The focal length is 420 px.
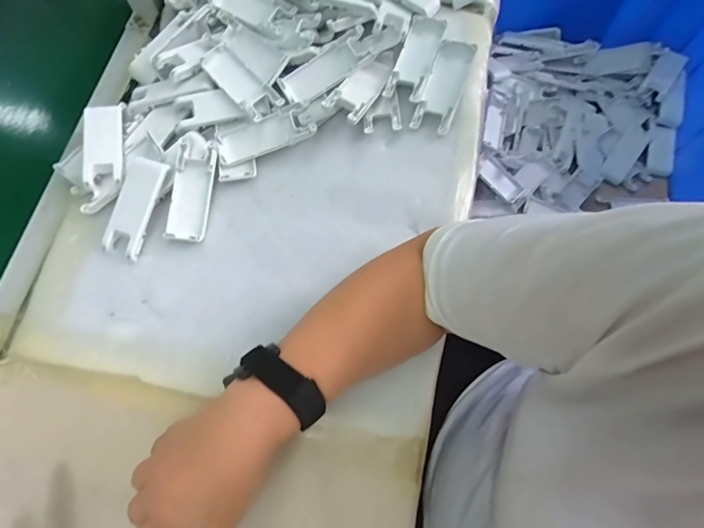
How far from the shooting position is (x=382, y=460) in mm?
349

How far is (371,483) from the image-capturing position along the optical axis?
1.126 ft

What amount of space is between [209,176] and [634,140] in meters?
0.675

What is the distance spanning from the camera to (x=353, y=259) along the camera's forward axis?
40.4 centimetres

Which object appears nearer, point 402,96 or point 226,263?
point 226,263

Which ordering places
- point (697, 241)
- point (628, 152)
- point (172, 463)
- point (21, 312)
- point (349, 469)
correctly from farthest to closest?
point (628, 152)
point (21, 312)
point (349, 469)
point (172, 463)
point (697, 241)

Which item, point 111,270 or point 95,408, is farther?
point 111,270

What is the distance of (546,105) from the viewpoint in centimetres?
69.5

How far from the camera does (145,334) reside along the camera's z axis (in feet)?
1.269

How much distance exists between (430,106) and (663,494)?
0.367 metres

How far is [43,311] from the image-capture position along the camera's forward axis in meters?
0.387

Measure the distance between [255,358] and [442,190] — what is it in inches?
9.77

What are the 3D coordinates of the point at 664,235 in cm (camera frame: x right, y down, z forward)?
(14.1, -1.3, 20.5)

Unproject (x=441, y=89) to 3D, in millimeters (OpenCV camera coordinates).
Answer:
(90, -181, 444)

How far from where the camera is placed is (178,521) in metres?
0.273

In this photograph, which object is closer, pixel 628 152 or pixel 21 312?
pixel 21 312

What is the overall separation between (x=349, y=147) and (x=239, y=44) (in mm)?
171

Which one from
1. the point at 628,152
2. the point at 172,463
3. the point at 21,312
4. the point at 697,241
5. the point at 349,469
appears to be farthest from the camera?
the point at 628,152

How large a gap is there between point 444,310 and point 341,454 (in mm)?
155

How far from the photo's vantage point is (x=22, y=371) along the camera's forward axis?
369 mm

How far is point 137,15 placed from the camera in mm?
513

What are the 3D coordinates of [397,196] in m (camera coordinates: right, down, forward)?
(0.043, -0.068, 0.427)

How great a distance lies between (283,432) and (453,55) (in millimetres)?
400
